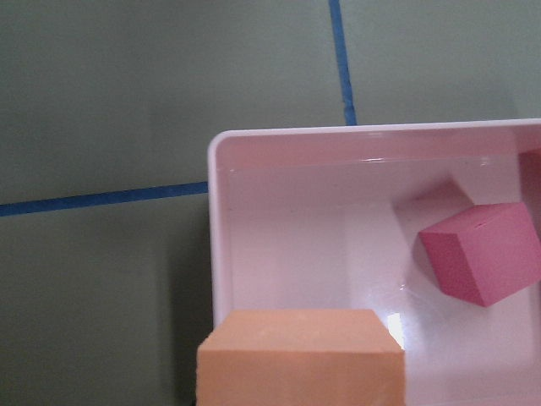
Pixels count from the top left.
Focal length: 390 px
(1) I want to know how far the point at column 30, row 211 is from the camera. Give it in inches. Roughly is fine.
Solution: ~13 in.
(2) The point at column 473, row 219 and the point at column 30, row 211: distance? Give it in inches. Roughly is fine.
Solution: ~14 in.
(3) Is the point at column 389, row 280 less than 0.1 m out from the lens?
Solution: No.
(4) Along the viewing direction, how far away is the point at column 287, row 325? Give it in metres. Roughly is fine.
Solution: ~0.13 m.
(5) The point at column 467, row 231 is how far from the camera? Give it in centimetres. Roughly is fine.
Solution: ~30 cm.
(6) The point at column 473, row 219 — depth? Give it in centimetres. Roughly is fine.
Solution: ~32 cm.
